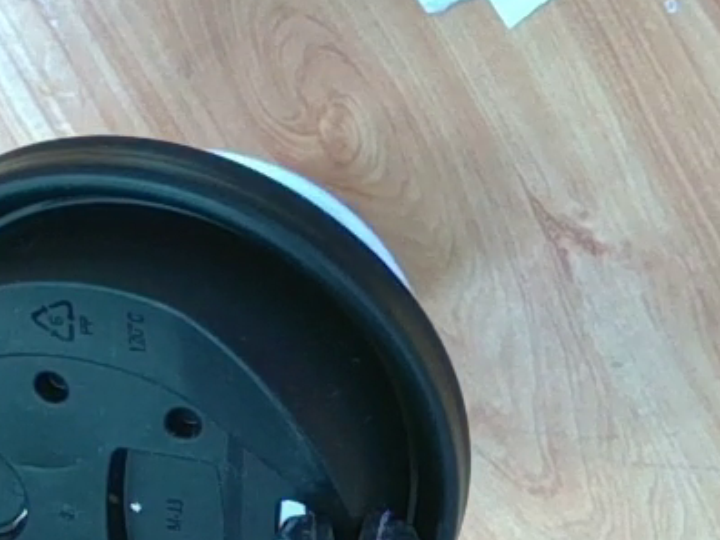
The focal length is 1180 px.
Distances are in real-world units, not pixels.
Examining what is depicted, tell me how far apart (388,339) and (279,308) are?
0.048 feet

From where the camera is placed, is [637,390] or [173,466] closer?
[173,466]

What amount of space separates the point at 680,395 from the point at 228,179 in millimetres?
204

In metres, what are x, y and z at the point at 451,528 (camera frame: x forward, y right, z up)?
(0.154, 0.012, -0.035)

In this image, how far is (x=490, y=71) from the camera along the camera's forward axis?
0.299m

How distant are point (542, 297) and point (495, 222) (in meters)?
0.023

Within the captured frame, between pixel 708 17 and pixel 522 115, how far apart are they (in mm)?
50

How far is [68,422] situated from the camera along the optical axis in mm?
141

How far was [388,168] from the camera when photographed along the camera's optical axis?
304 millimetres

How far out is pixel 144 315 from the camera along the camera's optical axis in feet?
0.434

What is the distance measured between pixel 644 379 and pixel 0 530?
0.202 m

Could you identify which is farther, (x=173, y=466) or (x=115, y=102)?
(x=115, y=102)

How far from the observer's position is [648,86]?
0.976 feet

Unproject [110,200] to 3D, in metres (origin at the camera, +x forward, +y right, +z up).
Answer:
(0.144, -0.030, 0.008)

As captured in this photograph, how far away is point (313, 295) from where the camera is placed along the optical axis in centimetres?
14.3

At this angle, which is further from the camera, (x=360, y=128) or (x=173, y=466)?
(x=360, y=128)

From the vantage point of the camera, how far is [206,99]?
30.3 cm

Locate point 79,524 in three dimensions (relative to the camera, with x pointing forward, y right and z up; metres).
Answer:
(0.146, -0.036, -0.032)

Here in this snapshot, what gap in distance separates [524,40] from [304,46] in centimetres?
5.4

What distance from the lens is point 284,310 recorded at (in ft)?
0.459

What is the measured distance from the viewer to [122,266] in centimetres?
13.6
